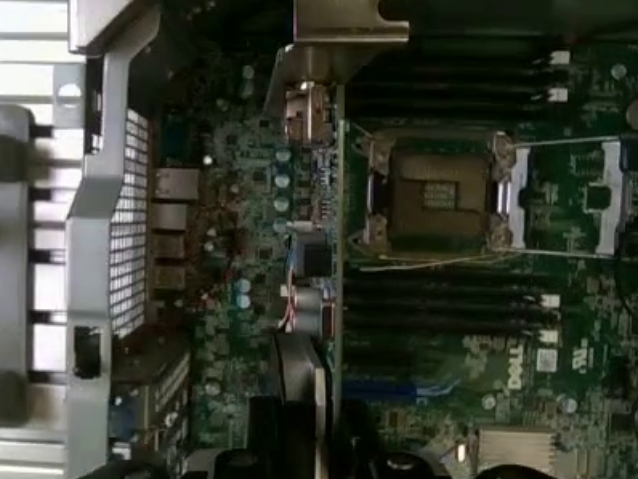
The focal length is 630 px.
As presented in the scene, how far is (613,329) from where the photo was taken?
380 mm

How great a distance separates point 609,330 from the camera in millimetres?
380

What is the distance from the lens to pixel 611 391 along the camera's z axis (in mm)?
381

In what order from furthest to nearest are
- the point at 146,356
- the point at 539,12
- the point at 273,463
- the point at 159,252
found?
1. the point at 159,252
2. the point at 539,12
3. the point at 146,356
4. the point at 273,463

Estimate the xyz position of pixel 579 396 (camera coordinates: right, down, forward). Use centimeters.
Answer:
(15.1, 9.2, 38.1)

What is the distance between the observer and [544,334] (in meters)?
0.365

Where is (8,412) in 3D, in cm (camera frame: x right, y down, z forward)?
(-19.7, 11.0, 38.1)

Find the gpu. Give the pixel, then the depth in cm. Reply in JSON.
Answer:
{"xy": [310, 388], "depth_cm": 15.2}

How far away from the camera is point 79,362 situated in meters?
0.223

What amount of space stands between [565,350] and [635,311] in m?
0.046

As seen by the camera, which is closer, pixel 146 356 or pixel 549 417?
pixel 146 356

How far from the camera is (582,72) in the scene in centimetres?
37.5

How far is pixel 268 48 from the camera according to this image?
0.369 m

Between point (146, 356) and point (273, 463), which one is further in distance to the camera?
point (146, 356)

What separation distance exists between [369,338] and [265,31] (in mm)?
188

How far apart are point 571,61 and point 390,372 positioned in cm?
20.7

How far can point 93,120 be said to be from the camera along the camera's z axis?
237 mm

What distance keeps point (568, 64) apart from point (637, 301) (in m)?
0.142
